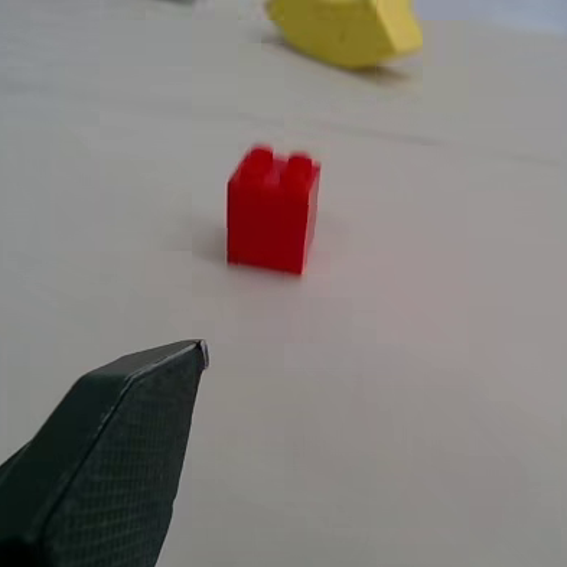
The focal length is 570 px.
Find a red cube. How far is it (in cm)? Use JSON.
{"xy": [273, 211], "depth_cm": 22.0}
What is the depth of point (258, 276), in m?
0.228
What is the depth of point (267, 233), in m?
0.225
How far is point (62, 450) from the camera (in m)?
0.061
